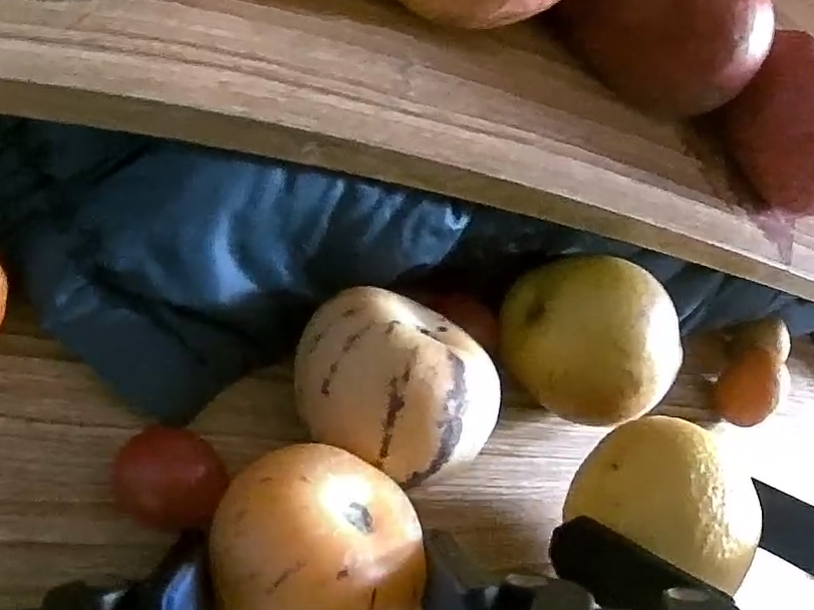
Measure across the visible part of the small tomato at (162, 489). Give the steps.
Physical size ~ 2.4 cm
Endpoints: (145, 524), (191, 431)
Size in pixels = sqrt((191 - 145)**2 + (524 - 431)**2) = 104 px
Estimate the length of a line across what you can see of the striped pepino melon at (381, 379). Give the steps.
Physical size ~ 5.0 cm
Endpoints: (301, 338), (490, 435)
Size in pixels = sqrt((490 - 301)**2 + (435 - 338)**2) = 212 px
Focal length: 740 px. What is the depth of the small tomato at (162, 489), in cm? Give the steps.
Depth = focal length * physical size / size in pixels = 740 * 2.4 / 104 = 17.1 cm
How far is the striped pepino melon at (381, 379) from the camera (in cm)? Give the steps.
Depth = focal length * physical size / size in pixels = 740 * 5.0 / 212 = 17.5 cm
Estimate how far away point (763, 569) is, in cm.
24.9
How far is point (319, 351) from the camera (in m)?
0.171
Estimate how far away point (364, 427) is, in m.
0.165
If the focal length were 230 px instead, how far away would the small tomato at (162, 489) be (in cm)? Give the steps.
Depth = focal length * physical size / size in pixels = 230 * 2.4 / 104 = 5.3 cm
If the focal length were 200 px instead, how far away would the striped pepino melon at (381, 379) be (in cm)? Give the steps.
Depth = focal length * physical size / size in pixels = 200 * 5.0 / 212 = 4.7 cm
